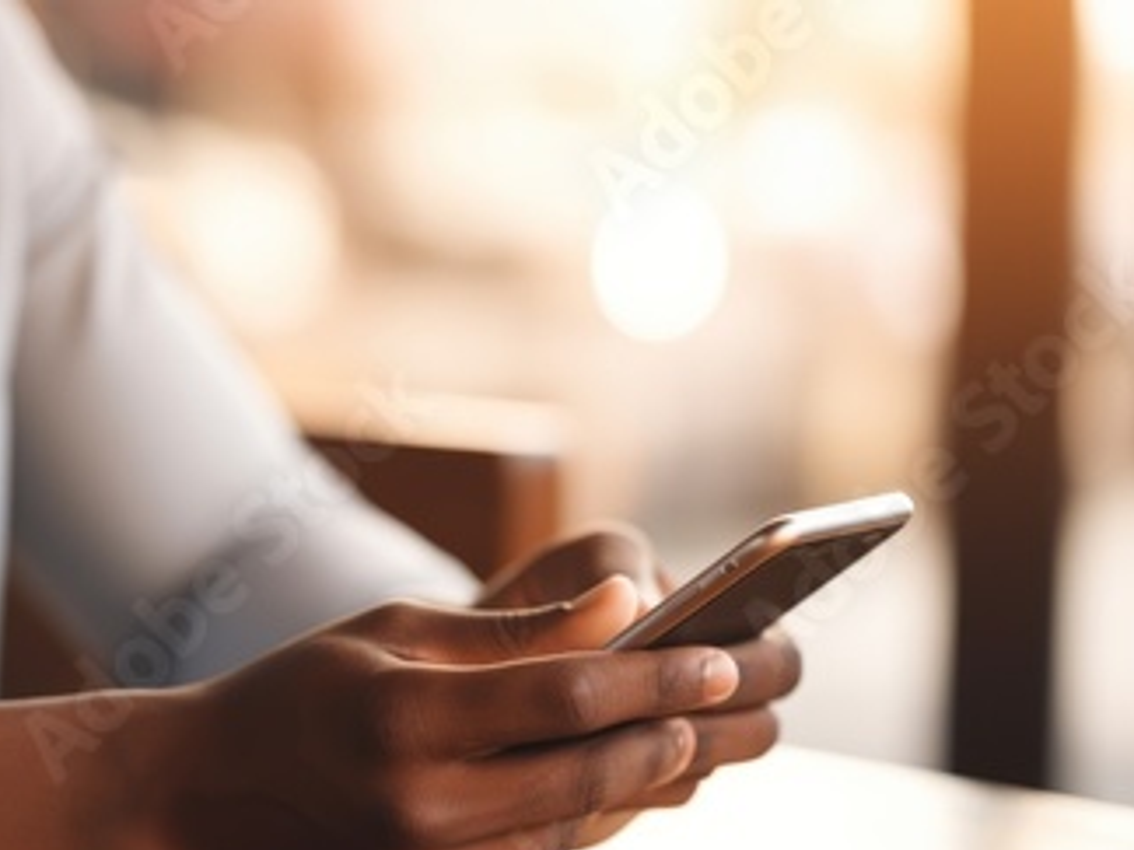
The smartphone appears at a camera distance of 84.9 cm.
